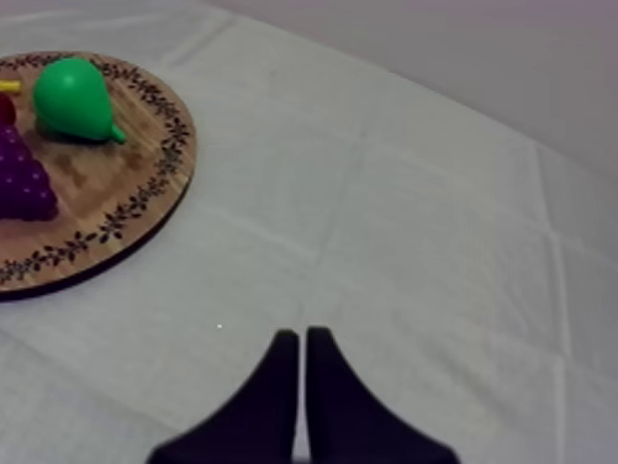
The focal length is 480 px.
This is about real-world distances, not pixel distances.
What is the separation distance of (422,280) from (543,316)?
0.375 ft

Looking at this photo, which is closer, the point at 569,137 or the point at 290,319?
the point at 290,319

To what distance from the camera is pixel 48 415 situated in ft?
0.729

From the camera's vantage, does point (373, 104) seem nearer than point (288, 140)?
No

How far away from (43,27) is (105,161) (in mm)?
294

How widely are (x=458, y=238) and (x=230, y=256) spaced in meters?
0.200

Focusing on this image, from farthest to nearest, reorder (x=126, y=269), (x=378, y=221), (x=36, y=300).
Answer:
1. (x=378, y=221)
2. (x=126, y=269)
3. (x=36, y=300)

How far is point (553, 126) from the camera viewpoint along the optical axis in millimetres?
576

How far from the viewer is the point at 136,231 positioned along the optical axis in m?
0.310

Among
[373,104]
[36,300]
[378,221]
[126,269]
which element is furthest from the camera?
[373,104]

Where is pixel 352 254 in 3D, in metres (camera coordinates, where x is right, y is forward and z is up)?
(0.032, 0.360, -0.017)

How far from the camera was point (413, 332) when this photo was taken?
322 mm

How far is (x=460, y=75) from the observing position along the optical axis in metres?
0.578

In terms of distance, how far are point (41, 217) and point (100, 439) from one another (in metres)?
0.159

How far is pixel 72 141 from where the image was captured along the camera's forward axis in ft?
1.203

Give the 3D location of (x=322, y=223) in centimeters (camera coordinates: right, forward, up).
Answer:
(1.1, 37.5, 0.6)

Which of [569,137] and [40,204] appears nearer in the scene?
[40,204]

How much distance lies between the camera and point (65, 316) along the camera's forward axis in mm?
264

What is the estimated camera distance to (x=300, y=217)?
0.374 metres

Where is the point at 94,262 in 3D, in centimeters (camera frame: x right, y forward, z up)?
(-13.7, 28.5, -1.9)

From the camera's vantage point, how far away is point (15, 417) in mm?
216

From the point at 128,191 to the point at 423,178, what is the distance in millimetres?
272

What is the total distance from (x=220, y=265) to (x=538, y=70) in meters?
0.479
